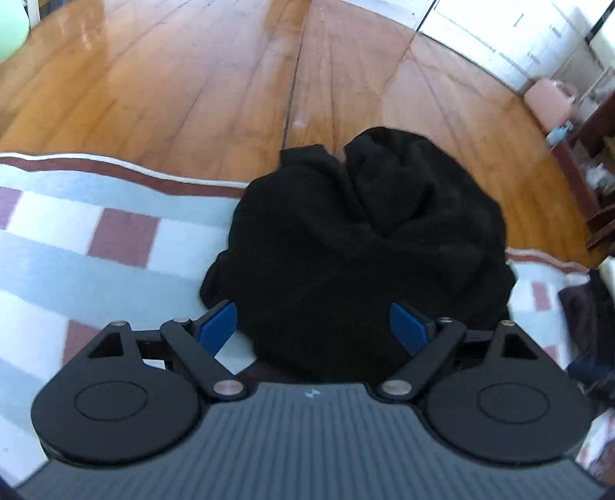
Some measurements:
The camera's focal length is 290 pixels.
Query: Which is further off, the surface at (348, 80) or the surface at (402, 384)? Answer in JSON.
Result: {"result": "surface at (348, 80)"}
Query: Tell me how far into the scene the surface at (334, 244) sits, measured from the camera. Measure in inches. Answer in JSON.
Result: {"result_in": 9.8}
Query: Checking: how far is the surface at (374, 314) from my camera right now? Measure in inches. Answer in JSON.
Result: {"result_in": 9.6}
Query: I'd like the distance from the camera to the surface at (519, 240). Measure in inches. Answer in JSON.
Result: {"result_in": 17.1}
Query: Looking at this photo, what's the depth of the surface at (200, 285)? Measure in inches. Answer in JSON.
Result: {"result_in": 9.7}
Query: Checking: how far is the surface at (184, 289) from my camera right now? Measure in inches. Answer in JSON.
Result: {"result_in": 9.5}
